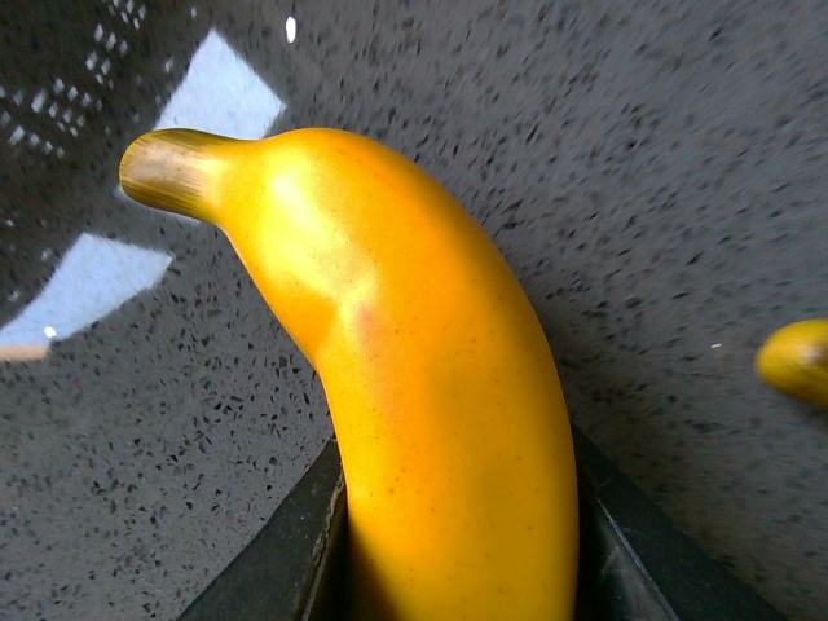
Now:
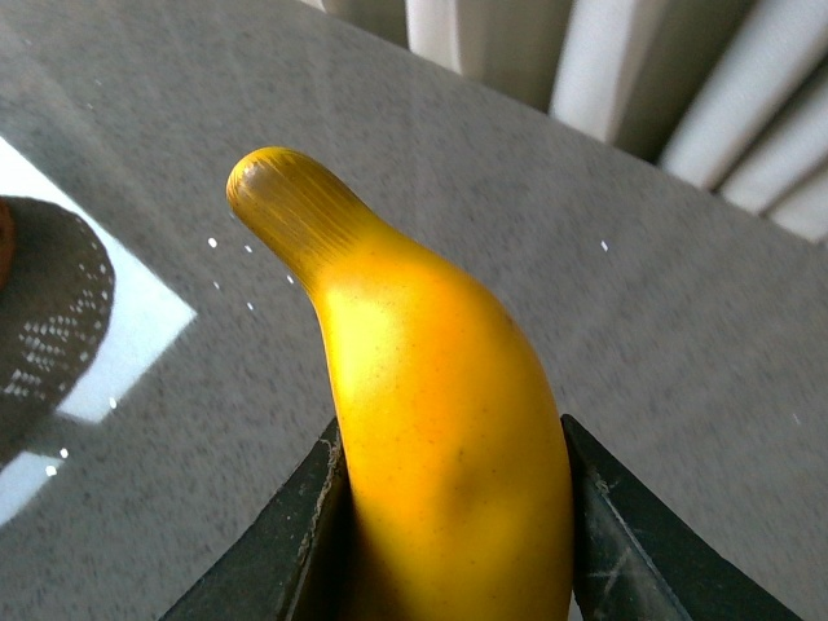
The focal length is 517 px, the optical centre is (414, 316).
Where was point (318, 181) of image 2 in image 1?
moved
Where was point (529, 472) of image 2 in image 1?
moved
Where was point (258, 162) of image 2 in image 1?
moved
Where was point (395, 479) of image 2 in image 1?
moved
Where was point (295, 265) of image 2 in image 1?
moved
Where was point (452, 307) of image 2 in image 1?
moved
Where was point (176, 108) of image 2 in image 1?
out of view
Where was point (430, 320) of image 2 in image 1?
moved
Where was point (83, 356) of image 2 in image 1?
out of view
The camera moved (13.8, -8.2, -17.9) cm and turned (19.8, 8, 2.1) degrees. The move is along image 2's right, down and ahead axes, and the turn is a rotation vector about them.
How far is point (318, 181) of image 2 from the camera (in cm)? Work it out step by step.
Same point in image 1: it moved, so can't triangulate
Estimated depth: about 9.7 cm
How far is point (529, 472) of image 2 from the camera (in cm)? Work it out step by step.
Same point in image 1: it moved, so can't triangulate
Estimated depth: about 7.5 cm
